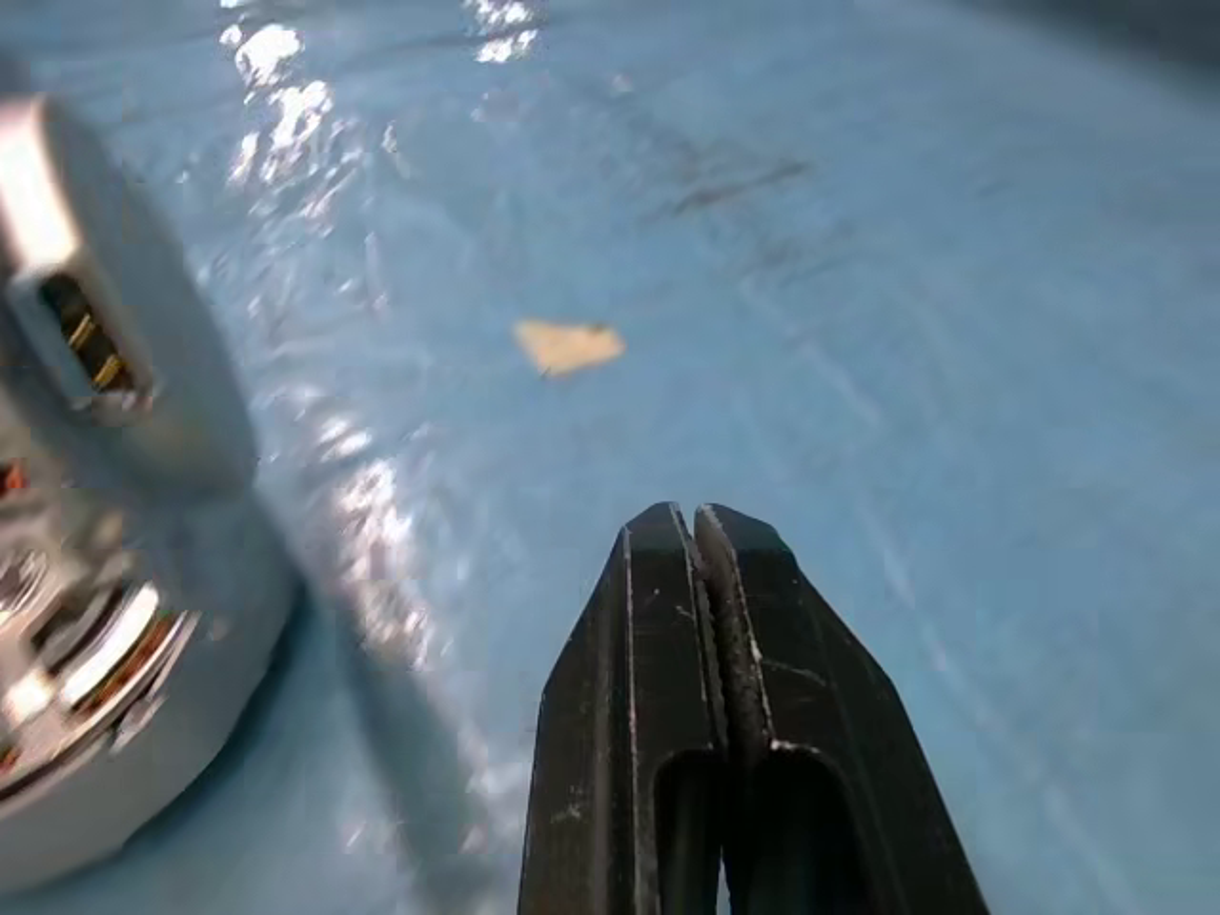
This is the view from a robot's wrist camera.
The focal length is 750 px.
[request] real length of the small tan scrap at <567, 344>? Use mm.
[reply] about 30 mm
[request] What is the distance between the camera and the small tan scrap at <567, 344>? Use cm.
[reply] about 21.9 cm
